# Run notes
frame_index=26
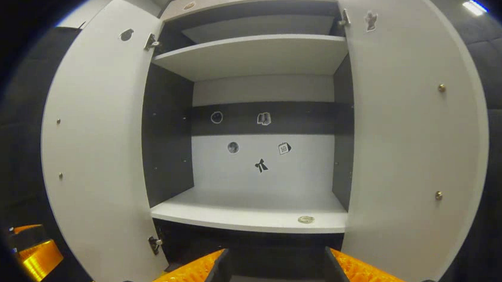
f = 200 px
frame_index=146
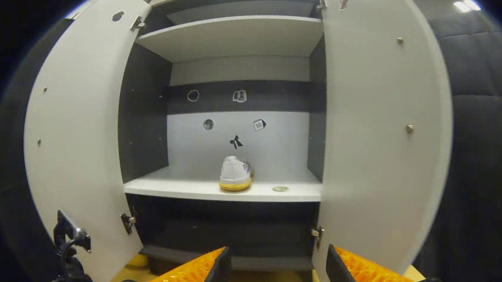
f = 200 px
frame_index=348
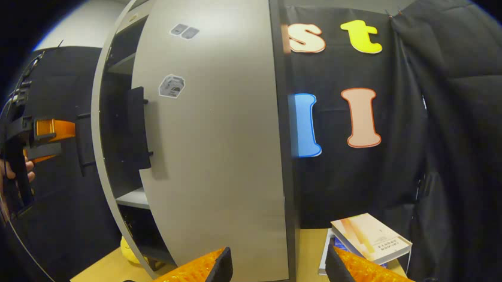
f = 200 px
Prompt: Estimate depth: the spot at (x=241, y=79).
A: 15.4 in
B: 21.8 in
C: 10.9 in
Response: C: 10.9 in

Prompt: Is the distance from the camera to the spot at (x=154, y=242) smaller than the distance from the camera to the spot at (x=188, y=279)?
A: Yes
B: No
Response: B: No

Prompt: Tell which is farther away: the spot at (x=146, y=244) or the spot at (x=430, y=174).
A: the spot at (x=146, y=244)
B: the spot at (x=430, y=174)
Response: B: the spot at (x=430, y=174)

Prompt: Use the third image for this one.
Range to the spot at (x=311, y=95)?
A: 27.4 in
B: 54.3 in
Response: A: 27.4 in

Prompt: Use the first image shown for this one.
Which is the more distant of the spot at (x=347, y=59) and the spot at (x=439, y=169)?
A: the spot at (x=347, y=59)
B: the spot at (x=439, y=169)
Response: A: the spot at (x=347, y=59)

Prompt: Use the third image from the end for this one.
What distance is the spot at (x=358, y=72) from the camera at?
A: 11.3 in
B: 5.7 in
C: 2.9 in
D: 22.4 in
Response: A: 11.3 in

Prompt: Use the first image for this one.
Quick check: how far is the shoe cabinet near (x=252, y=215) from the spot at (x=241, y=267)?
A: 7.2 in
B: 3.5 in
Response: A: 7.2 in

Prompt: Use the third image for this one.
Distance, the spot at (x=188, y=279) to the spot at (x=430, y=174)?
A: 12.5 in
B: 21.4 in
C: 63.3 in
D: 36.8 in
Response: D: 36.8 in

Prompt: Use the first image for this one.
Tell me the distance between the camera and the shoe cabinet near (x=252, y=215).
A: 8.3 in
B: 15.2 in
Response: B: 15.2 in

